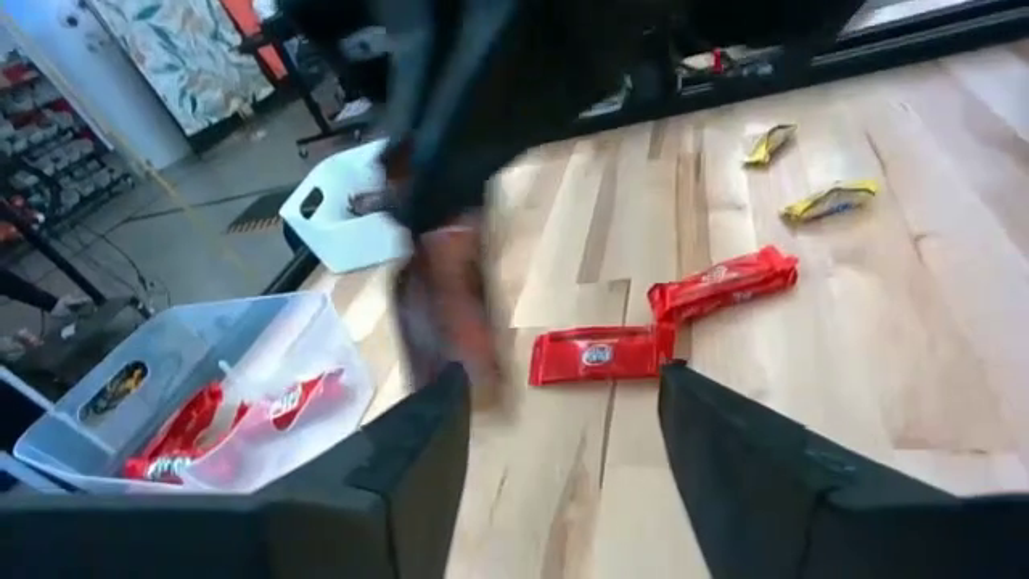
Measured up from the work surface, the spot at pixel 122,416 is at 4.8 cm.
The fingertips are 15.9 cm off the work surface.
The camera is 24.0 cm above the work surface.
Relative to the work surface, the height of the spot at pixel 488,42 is 21.6 cm.
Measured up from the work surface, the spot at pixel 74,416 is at 7.2 cm.
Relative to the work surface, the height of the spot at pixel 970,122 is 0.0 cm.
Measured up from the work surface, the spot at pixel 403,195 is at 19.6 cm.
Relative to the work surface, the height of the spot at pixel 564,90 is 19.5 cm.
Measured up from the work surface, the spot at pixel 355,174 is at 6.1 cm.
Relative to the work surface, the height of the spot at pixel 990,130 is 0.0 cm.
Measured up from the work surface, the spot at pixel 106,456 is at 3.8 cm.
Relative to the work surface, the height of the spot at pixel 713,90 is 1.9 cm.
